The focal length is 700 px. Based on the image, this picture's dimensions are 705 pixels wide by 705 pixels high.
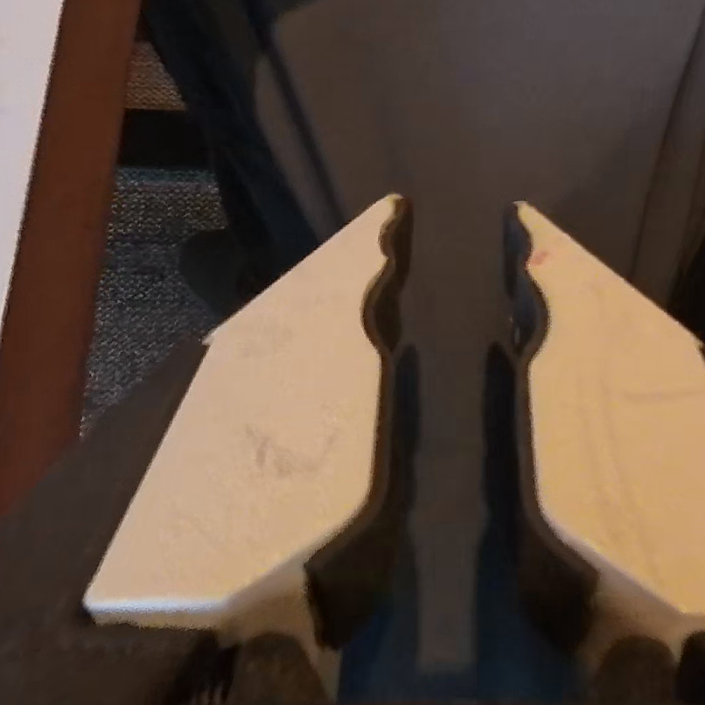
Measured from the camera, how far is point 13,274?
0.369 feet

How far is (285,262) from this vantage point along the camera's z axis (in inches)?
8.87

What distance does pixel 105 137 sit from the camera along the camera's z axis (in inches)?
5.27

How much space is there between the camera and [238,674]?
0.064 metres

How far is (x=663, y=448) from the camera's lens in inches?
3.02
